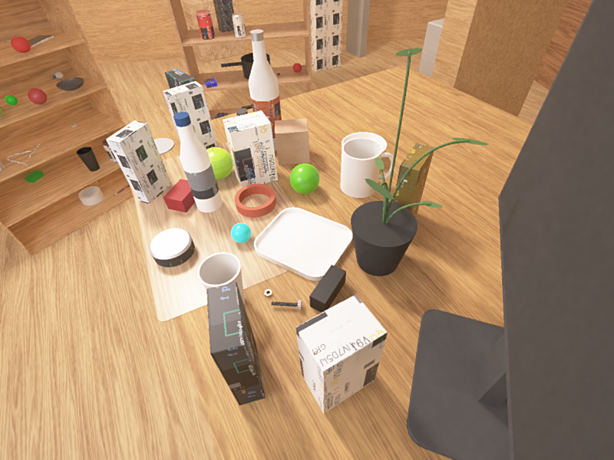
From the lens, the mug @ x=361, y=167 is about 75.9 cm away.
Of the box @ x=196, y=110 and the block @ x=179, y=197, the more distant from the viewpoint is the box.
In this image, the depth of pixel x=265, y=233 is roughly 74.5 cm.
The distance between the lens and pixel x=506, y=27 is 123.7 cm.
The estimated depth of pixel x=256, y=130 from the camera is 76.6 cm.
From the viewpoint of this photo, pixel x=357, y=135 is 95.3 cm away.
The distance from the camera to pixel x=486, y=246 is 70.0 cm.
